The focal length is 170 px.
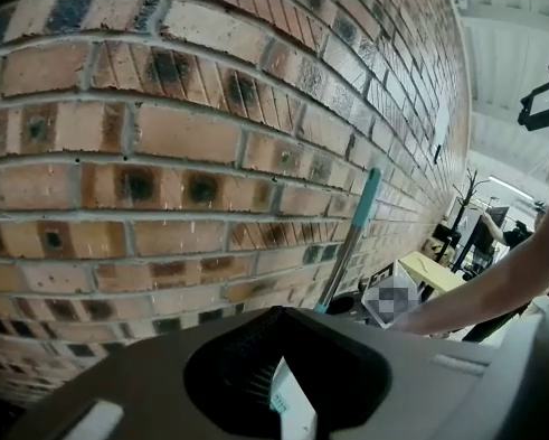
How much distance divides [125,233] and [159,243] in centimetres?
4.2

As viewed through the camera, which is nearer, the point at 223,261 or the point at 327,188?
the point at 223,261

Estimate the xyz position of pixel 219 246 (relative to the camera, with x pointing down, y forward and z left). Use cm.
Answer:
(3.9, 23.8, 8.0)

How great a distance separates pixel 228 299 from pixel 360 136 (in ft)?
1.33

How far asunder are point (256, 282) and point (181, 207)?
0.655 feet

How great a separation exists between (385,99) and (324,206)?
27.9 centimetres

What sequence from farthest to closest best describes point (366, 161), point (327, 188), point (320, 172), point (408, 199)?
1. point (408, 199)
2. point (366, 161)
3. point (327, 188)
4. point (320, 172)

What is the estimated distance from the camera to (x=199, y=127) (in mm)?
161

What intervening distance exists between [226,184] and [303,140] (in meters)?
0.13

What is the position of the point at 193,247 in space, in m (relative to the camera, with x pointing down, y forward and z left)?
(0.037, 0.216, 0.110)

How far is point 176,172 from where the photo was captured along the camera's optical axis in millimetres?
169

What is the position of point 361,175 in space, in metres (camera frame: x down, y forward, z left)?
(-0.101, 0.344, -0.193)

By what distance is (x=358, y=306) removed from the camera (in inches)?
10.35

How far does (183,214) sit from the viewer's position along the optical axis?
19.2 cm

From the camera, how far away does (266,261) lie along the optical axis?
0.30 meters

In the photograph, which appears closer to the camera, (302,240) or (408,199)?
(302,240)

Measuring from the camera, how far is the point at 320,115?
0.23 meters

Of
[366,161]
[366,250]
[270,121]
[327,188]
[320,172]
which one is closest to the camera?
[270,121]

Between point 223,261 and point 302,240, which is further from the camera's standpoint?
point 302,240

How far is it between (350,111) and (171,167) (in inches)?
11.43

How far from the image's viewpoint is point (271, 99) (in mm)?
184

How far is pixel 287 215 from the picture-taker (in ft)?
0.92

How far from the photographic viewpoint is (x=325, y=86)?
0.21 meters
